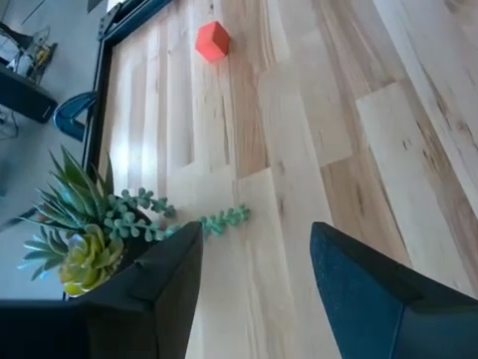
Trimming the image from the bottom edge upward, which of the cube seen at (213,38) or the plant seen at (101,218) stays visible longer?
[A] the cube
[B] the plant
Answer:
[A]
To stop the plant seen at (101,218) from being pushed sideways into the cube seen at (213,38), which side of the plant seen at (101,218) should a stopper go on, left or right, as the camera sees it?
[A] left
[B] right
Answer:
[B]
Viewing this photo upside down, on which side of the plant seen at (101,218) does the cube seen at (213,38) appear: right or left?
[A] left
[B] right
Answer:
[A]
